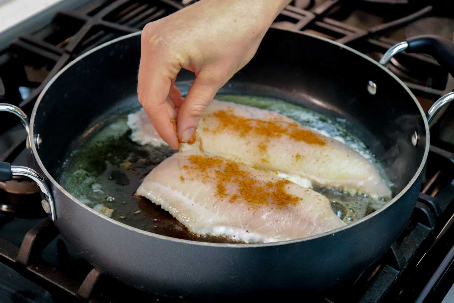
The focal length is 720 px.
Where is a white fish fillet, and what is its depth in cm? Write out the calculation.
Position in the image: (275, 147)
Opposite edges: (129, 114), (387, 187)
Apparent size = sqrt((387 - 129)^2 + (187 - 114)^2) = 268 px
Physical size: about 23.7 cm
Distance = focal length * physical size / apparent size = 720 * 23.7 / 268 = 63.7 cm
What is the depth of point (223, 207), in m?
0.58
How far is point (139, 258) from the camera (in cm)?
46.6
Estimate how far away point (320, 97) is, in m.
0.70
